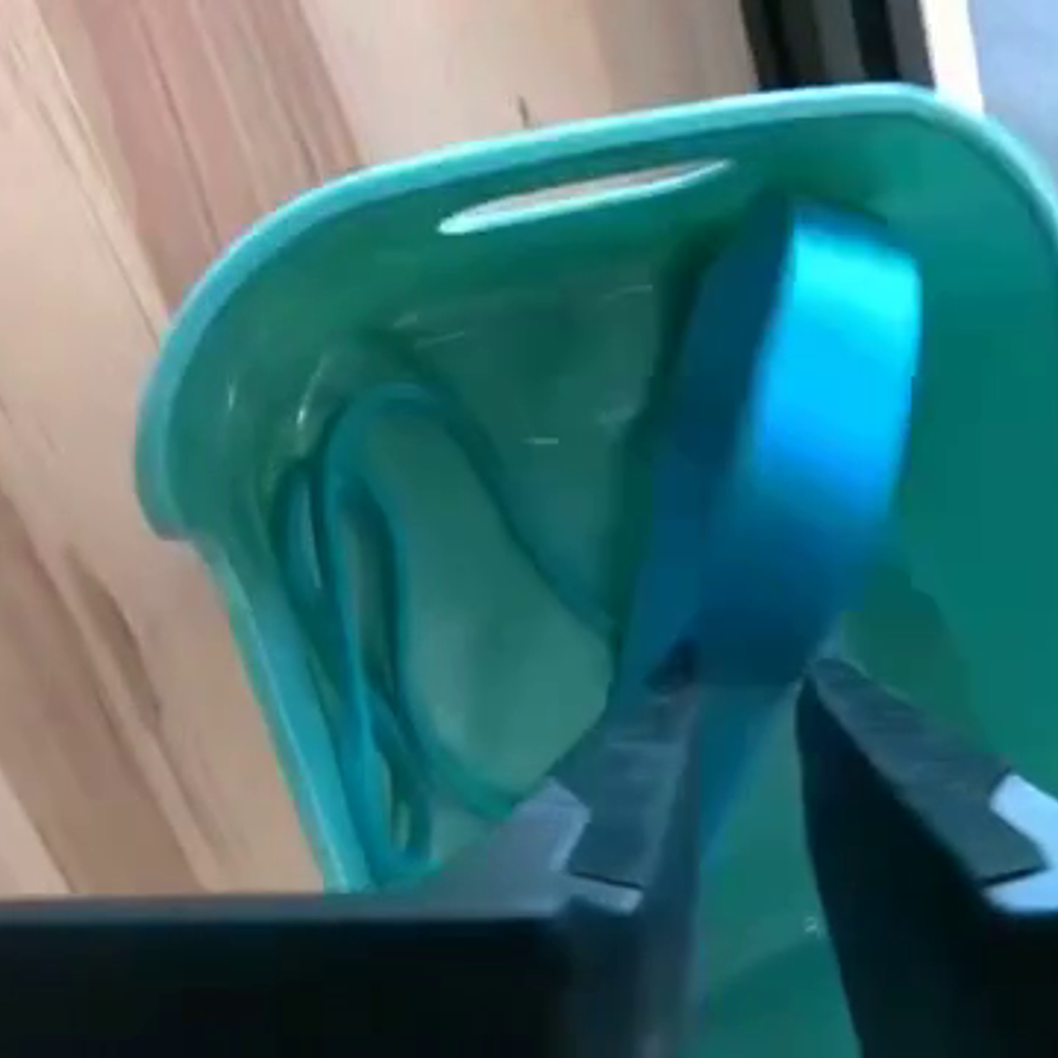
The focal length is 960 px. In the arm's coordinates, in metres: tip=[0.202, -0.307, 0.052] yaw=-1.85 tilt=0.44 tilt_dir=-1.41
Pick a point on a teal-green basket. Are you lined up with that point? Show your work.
Teal-green basket: at (592, 163)
Where the gripper would land: (611, 592)
Error right in the picture ≈ -0.020 m
Error up in the picture ≈ 0.057 m
Picture right, in the arm's axes = (cos(yaw), sin(yaw)) = (cos(-1.85), sin(-1.85)) = (-0.276, -0.961)
Picture up, in the arm's axes = (-sin(yaw), cos(yaw)) = (0.961, -0.276)
Move = error right · picture right + error up · picture up = -0.020 · (-0.276, -0.961) + 0.057 · (0.961, -0.276) = (0.060, 0.003) m
Goal = tip + move = (0.202, -0.307) + (0.060, 0.003) = (0.262, -0.304) m
Distance to move = √(0.060² + 0.003²) = 0.060 m
Lined up (within 0.02 m)? 0.060 ≥ 0.02, so no
